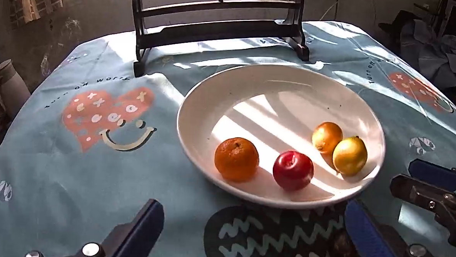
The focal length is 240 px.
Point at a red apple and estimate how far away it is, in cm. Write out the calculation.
Location: (293, 170)
Edge pixels: (278, 156), (307, 185)
Size in pixels = sqrt((307 - 278)**2 + (185 - 156)**2) = 41 px
Real size ~ 3.8 cm
Depth = focal length * real size / size in pixels = 240 * 3.8 / 41 = 22.2 cm
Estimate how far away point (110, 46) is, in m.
0.499
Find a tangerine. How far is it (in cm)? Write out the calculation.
Location: (235, 159)
Edge pixels: (214, 160), (259, 160)
Size in pixels = 259 - 214 = 45 px
Real size ~ 4.3 cm
Depth = focal length * real size / size in pixels = 240 * 4.3 / 45 = 22.9 cm
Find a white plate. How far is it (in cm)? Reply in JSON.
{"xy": [277, 91], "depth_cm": 36.5}
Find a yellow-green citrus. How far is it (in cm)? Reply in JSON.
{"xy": [350, 155], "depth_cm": 23.2}
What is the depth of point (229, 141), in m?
0.232
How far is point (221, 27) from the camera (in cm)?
46.4
